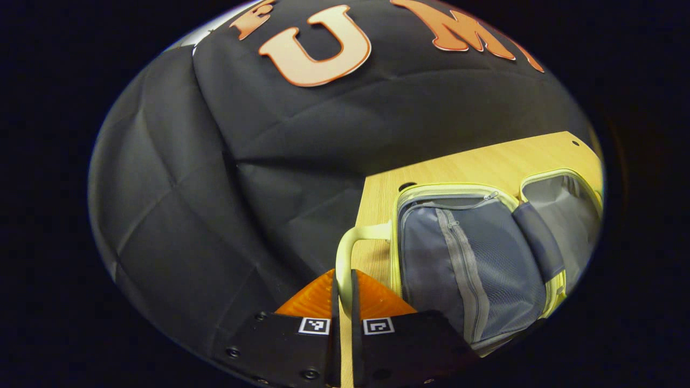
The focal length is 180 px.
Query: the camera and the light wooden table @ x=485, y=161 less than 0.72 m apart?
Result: yes
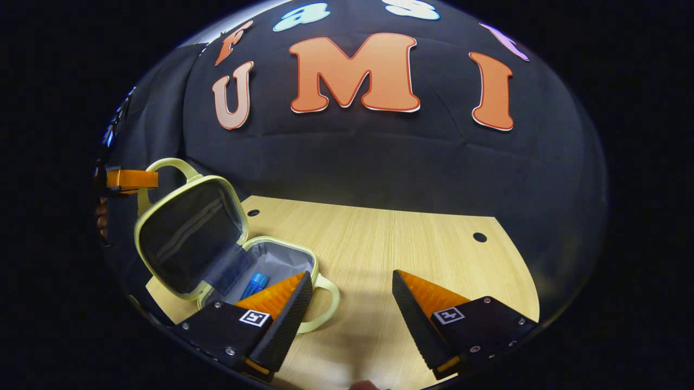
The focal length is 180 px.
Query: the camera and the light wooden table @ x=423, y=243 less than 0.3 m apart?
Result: no
